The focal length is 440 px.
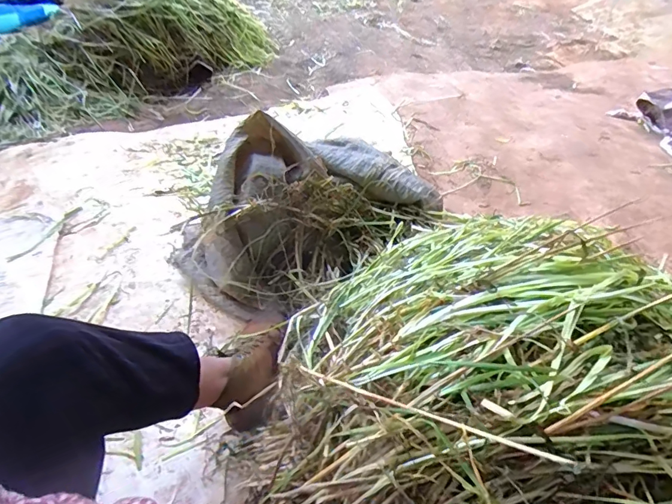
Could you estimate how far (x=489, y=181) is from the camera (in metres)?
1.283

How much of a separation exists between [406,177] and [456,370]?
623 millimetres

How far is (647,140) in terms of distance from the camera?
139.5cm

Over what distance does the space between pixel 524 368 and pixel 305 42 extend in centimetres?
207.9

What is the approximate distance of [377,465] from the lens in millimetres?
470

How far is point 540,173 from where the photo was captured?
1.287 m

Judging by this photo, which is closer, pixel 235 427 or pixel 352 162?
pixel 235 427

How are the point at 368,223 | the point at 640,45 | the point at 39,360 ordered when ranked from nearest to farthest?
the point at 39,360 < the point at 368,223 < the point at 640,45

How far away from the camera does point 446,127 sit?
1481 millimetres

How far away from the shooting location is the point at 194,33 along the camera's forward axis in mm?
1866

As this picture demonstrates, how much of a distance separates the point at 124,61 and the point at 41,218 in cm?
92.1

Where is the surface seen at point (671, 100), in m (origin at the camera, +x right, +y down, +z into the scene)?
(1.099, -0.497, 1.445)

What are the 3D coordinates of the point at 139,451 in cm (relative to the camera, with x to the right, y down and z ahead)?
(-32.6, 33.0, 73.1)

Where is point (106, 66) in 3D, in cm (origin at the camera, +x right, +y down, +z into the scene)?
(-96.2, -77.9, 184.9)

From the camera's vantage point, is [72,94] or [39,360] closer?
[39,360]

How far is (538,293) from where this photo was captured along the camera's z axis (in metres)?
0.545

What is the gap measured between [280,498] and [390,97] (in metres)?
1.422

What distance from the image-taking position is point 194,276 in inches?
39.09

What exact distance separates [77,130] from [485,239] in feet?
4.960

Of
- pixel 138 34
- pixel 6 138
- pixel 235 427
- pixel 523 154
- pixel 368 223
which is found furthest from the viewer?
pixel 138 34

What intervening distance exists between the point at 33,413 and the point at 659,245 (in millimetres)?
1255

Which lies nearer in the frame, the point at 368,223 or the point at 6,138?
the point at 368,223

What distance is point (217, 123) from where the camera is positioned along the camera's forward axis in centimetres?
163.8
